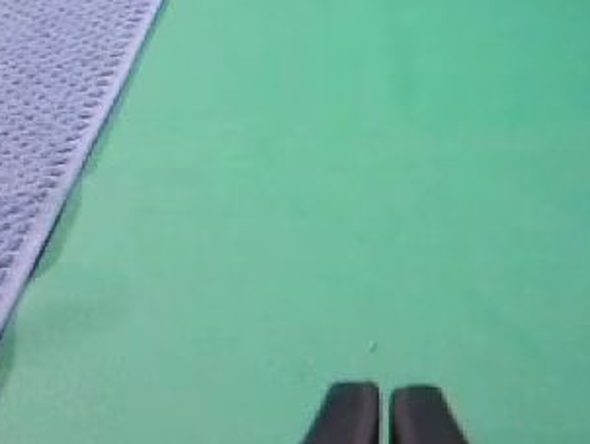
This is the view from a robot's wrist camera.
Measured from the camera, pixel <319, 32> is 507 mm away.
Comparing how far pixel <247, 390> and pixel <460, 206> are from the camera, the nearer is pixel <247, 390>.
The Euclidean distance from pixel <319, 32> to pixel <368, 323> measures 182 mm.
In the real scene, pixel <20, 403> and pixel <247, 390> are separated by 64 mm, point to point.
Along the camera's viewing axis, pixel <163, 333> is 363 mm out.
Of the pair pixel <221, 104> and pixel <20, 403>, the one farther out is pixel <221, 104>.
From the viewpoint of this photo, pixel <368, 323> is 364 mm away.
